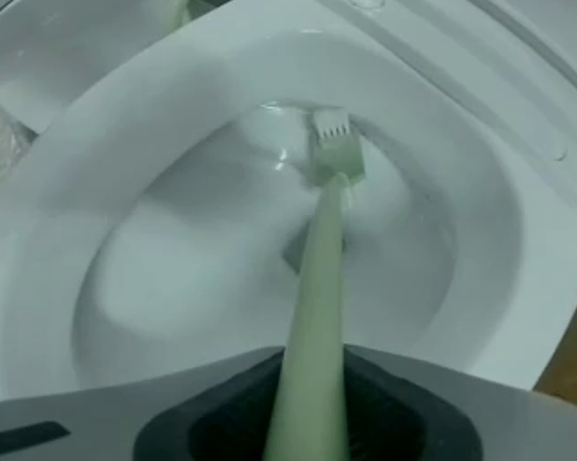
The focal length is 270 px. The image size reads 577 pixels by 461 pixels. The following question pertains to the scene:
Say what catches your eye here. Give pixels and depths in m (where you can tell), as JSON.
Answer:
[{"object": "brush", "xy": [317, 277]}, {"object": "bowl", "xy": [69, 239], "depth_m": 0.166}]

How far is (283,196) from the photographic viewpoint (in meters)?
0.324

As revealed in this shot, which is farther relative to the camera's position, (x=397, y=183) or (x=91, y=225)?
(x=397, y=183)

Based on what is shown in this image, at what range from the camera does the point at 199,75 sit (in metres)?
0.170

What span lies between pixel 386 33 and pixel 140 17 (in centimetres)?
64.1

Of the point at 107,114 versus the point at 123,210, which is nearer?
the point at 107,114

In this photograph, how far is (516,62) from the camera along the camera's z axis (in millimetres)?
128

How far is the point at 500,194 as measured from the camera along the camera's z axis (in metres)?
0.145

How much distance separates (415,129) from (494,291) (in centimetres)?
13.5

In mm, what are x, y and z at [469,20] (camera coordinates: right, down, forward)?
(127, -149, 135)

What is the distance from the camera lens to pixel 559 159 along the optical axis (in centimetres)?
12.3

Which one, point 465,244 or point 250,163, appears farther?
point 250,163

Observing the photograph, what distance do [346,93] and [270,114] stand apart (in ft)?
0.302

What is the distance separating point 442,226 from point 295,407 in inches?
8.23

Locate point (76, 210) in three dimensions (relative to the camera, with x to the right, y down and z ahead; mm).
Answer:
(-145, -11, 164)

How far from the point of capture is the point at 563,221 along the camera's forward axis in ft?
0.402

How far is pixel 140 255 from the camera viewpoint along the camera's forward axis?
0.259 metres

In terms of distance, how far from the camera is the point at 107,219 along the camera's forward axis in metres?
0.190
